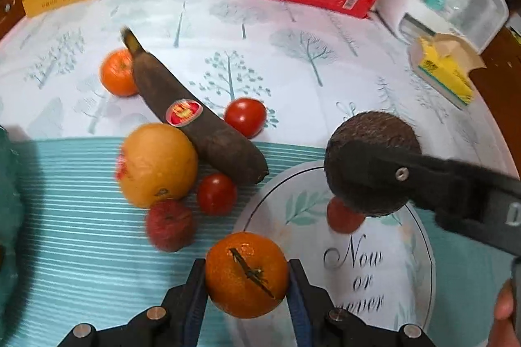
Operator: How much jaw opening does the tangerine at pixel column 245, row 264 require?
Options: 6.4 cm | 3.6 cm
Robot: 3.6 cm
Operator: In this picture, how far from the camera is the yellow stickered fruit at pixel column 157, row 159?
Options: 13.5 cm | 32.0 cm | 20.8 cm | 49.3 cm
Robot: 13.5 cm
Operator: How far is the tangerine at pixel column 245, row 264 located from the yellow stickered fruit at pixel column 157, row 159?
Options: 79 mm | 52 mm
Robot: 79 mm
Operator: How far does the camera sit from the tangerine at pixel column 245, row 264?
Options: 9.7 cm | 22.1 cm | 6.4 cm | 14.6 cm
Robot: 9.7 cm
